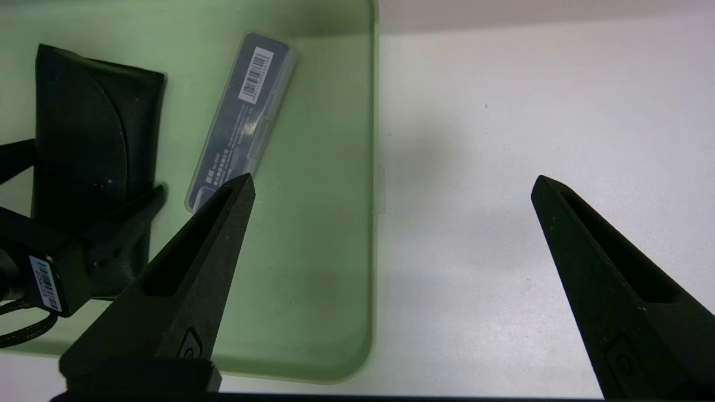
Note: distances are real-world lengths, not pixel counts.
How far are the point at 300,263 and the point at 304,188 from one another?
0.051m

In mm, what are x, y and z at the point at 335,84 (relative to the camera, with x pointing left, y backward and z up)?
(17, -239, 79)

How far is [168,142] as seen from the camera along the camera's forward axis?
25.9cm

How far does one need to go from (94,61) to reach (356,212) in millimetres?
207

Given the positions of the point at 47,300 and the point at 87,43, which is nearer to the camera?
the point at 47,300

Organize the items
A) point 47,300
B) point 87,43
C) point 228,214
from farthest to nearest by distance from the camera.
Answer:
point 87,43
point 47,300
point 228,214

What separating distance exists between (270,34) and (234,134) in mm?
74

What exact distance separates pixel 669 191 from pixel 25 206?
44.8cm

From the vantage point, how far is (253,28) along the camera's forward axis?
9.71 inches

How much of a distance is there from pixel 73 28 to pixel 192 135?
0.127 metres

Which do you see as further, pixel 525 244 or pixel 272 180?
pixel 272 180

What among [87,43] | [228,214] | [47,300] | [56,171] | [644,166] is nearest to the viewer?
[228,214]

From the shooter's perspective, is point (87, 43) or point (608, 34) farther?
point (87, 43)

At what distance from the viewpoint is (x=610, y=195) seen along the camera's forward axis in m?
0.216

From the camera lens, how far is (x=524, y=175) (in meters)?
0.223

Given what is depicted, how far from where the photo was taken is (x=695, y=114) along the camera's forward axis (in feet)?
0.681

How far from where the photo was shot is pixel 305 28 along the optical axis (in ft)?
0.792

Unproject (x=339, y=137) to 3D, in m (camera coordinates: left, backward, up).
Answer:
(0.014, -0.240, 0.044)

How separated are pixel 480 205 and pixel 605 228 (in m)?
0.139

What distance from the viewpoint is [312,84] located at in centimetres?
24.2

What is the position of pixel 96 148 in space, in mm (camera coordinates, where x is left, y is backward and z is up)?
(171, -232, 36)

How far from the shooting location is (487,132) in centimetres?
22.6

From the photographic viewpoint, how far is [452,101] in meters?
0.229
